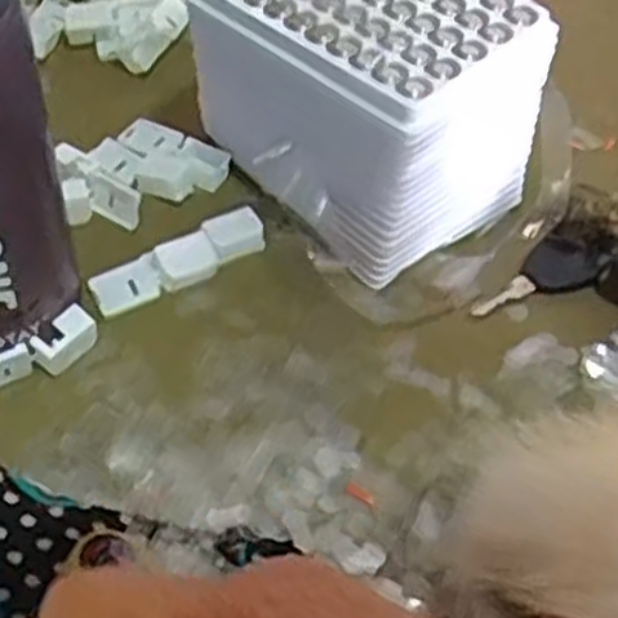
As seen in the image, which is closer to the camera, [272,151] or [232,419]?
[232,419]

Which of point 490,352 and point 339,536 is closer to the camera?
point 339,536

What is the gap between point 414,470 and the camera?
0.367 metres

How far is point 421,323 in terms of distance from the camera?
41.1cm

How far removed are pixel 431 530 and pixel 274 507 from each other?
0.056 meters

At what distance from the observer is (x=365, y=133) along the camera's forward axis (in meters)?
0.367

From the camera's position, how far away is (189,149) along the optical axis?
1.531ft

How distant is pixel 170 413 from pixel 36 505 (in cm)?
6.9

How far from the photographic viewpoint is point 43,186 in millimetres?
357

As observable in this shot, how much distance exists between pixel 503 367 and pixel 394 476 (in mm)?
69

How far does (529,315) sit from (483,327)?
0.073 ft

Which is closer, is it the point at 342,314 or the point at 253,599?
the point at 253,599

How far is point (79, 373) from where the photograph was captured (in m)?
0.392

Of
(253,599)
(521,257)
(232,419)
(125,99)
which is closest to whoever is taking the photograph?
(253,599)

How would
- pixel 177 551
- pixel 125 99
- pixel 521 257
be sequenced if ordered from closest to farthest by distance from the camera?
pixel 177 551
pixel 521 257
pixel 125 99

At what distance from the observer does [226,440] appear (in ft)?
1.219

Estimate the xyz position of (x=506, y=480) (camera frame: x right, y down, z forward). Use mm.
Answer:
(56, 49, 281)

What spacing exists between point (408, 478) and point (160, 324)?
12.1cm

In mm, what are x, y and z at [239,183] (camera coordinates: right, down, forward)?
(-34, -60, 463)

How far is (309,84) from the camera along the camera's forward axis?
1.242 feet

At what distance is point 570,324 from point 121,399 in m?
0.191

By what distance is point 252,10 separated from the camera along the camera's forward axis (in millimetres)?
386

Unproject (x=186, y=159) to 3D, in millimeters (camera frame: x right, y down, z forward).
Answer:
(-59, -71, 459)
